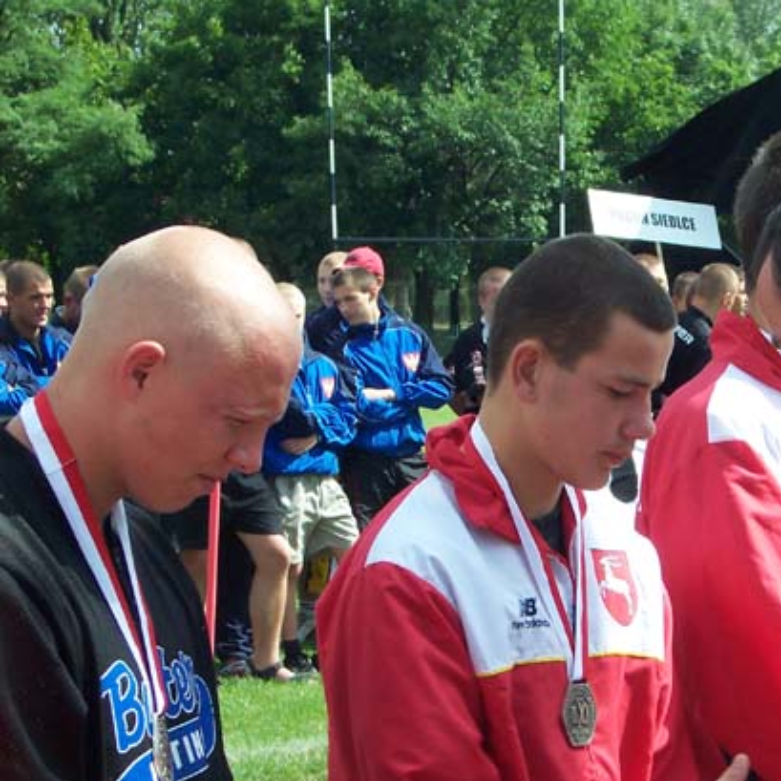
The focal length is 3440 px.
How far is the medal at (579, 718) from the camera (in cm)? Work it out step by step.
Edges: (579, 680), (579, 748)
True size: about 6.7 cm
Apparent size = 748 - 680 = 68 px
Depth = focal length * true size / apparent size = 3440 * 6.7 / 68 = 338.9 cm
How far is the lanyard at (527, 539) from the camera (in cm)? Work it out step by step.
Edges: (476, 419), (582, 681)
True size: about 28.0 cm
Apparent size = sqrt((582 - 476)^2 + (681 - 419)^2) = 283 px
Depth = focal length * true size / apparent size = 3440 * 28.0 / 283 = 340.4 cm
